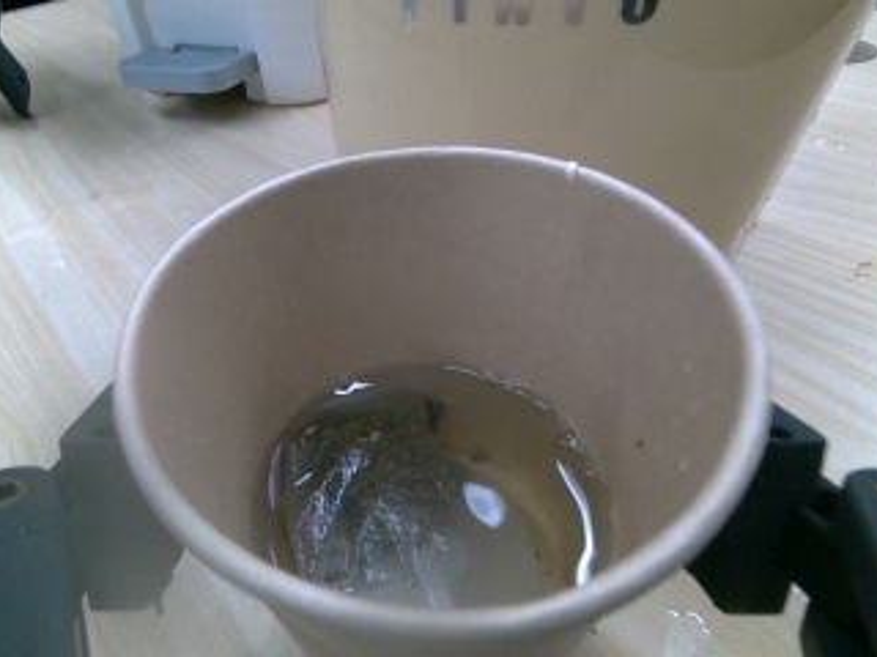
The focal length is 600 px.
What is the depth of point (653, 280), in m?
0.07
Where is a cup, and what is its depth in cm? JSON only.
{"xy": [661, 88], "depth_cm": 12.2}
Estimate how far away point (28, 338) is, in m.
0.20
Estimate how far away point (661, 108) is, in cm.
12.5
